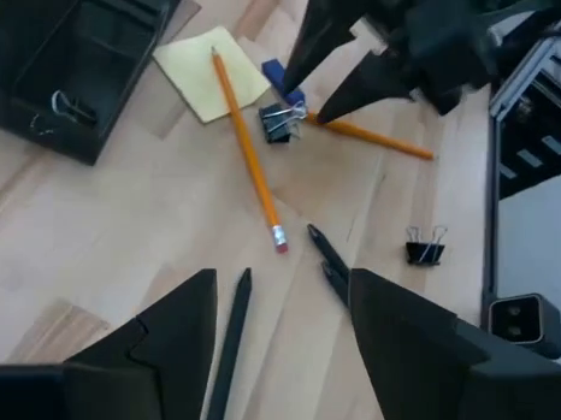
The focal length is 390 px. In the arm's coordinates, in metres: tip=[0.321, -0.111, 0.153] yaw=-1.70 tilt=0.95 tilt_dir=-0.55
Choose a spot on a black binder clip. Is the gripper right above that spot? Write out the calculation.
Black binder clip: at (423, 252)
Spot straight below the gripper: (144, 356)
Offset right in the image ~ 0.226 m
Offset up in the image ~ 0.098 m
Image right, in the arm's axes = (cos(yaw), sin(yaw)) = (cos(-1.70), sin(-1.70)) = (-0.129, -0.992)
Image up, in the arm's axes = (-sin(yaw), cos(yaw)) = (0.992, -0.129)
Move = offset right * image right + offset up * image up = 0.226 * (-0.129, -0.992) + 0.098 * (0.992, -0.129) = (0.068, -0.237) m
Target = tip + move = (0.321, -0.111) + (0.068, -0.237) = (0.389, -0.348) m
Length of the move = sqrt(0.068**2 + (-0.237)**2) = 0.247 m
Lined up (within 0.02 m)? 0.247 >= 0.02, so no
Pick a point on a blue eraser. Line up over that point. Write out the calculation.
Blue eraser: at (273, 70)
Spot straight below the gripper: (144, 356)
Offset right in the image ~ 0.082 m
Offset up in the image ~ 0.252 m
Image right, in the arm's axes = (cos(yaw), sin(yaw)) = (cos(-1.70), sin(-1.70)) = (-0.129, -0.992)
Image up, in the arm's axes = (-sin(yaw), cos(yaw)) = (0.992, -0.129)
Move = offset right * image right + offset up * image up = 0.082 * (-0.129, -0.992) + 0.252 * (0.992, -0.129) = (0.239, -0.114) m
Target = tip + move = (0.321, -0.111) + (0.239, -0.114) = (0.560, -0.225) m
Length of the move = sqrt(0.239**2 + (-0.114)**2) = 0.265 m
Lined up to begin with (within 0.02 m)? 0.265 >= 0.02, so no
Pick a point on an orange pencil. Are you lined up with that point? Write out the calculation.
Orange pencil: at (241, 130)
Spot straight below the gripper: (144, 356)
Offset right in the image ~ 0.053 m
Offset up in the image ~ 0.173 m
Image right, in the arm's axes = (cos(yaw), sin(yaw)) = (cos(-1.70), sin(-1.70)) = (-0.129, -0.992)
Image up, in the arm's axes = (-sin(yaw), cos(yaw)) = (0.992, -0.129)
Move = offset right * image right + offset up * image up = 0.053 * (-0.129, -0.992) + 0.173 * (0.992, -0.129) = (0.165, -0.075) m
Target = tip + move = (0.321, -0.111) + (0.165, -0.075) = (0.486, -0.186) m
Length of the move = sqrt(0.165**2 + (-0.075)**2) = 0.181 m
Lined up (within 0.02 m)? 0.181 >= 0.02, so no
